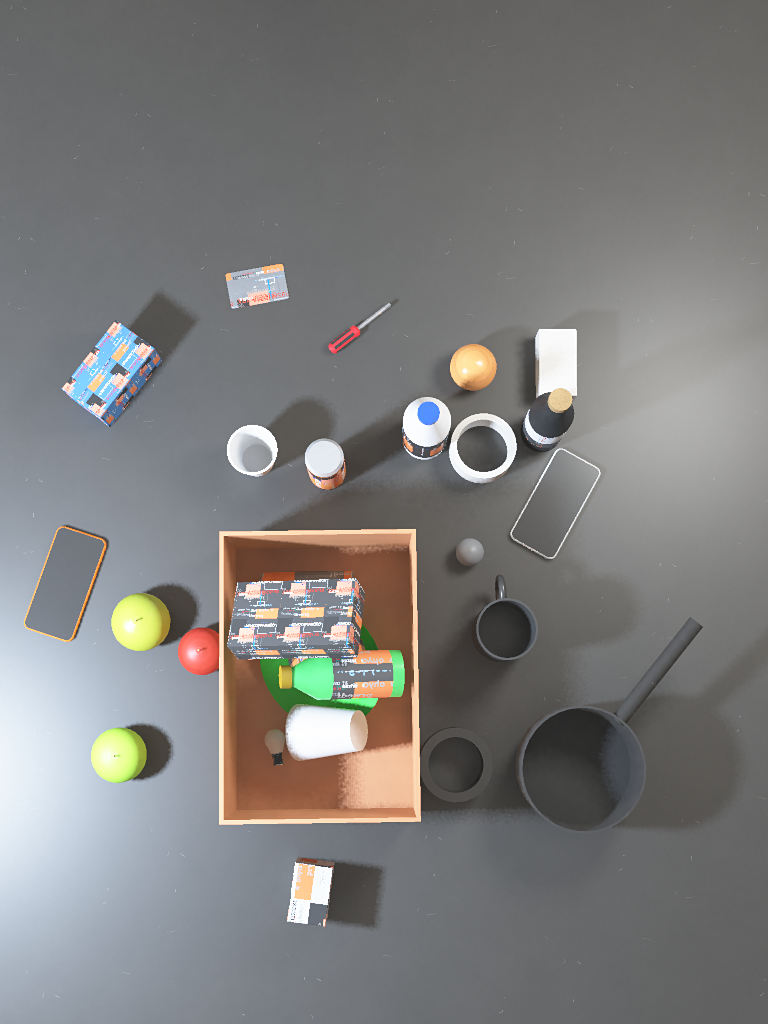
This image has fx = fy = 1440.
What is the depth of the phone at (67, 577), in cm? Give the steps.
Real span ≈ 15.5 cm
Endpoints: (47, 634), (83, 532)
Apparent span = √((83 − 47)² + (634 − 532)²) = 108 px
Depth = focal length × real span / apparent span = 1440 × 15.5 / 108 = 206.7 cm
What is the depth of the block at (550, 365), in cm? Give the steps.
Real span ≈ 5.7 cm
Endpoints: (536, 365), (576, 365)
Apparent span = 576 − 536 = 40 px
Depth = focal length × real span / apparent span = 1440 × 5.7 / 40 = 205.2 cm
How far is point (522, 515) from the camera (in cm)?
207.1
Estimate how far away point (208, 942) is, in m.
2.002
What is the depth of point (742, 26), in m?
2.176
